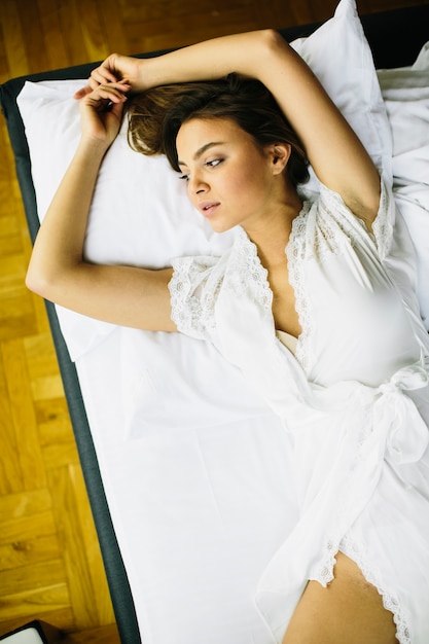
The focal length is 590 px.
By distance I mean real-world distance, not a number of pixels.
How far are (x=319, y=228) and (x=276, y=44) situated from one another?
436 mm

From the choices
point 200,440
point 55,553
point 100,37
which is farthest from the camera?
point 100,37

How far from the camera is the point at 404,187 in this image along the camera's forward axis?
1.50 m

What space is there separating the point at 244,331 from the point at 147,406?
293 millimetres

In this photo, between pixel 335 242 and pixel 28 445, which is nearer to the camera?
pixel 335 242

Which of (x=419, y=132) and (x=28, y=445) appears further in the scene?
(x=28, y=445)

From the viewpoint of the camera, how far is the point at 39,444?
193 cm

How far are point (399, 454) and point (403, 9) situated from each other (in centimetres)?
139

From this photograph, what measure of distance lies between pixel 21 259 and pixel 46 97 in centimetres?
64

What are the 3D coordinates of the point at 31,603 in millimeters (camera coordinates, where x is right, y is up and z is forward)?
(-561, -861, 1808)

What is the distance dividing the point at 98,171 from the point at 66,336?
430 mm

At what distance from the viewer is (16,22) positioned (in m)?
2.30

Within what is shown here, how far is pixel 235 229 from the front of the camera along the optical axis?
1.49 meters

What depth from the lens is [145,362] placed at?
4.68ft

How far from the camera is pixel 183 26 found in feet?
7.60

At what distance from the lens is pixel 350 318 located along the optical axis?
127cm

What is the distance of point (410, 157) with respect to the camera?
1.49m

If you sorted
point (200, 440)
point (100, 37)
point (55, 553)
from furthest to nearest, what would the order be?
1. point (100, 37)
2. point (55, 553)
3. point (200, 440)

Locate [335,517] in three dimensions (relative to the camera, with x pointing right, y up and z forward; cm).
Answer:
(26, -41, 125)

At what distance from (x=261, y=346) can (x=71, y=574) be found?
1.04 metres

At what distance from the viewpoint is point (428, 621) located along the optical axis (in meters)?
1.13

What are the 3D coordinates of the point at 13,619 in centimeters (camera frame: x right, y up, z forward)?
(-61, -91, 180)
